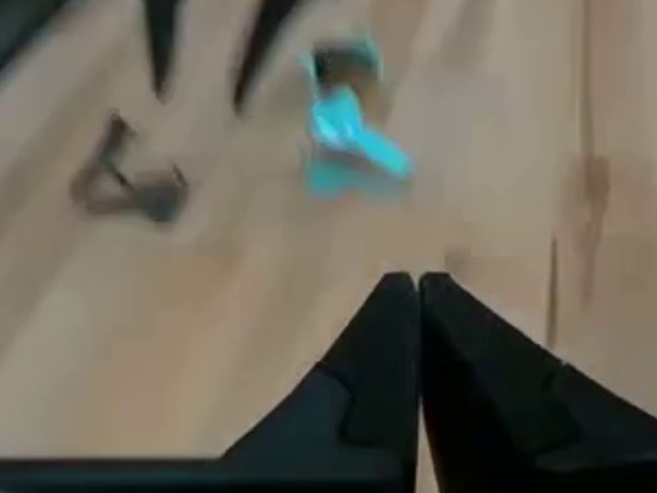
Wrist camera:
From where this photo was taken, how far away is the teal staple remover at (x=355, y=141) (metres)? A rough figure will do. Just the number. 0.32
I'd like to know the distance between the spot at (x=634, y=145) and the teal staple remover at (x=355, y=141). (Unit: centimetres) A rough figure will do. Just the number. 13
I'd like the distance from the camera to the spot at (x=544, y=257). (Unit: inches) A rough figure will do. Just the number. 12
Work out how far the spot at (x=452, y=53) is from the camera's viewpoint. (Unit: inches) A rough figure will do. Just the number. 16
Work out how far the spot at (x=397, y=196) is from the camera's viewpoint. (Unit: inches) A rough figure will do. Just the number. 13
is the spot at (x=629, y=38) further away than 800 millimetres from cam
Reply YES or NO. NO
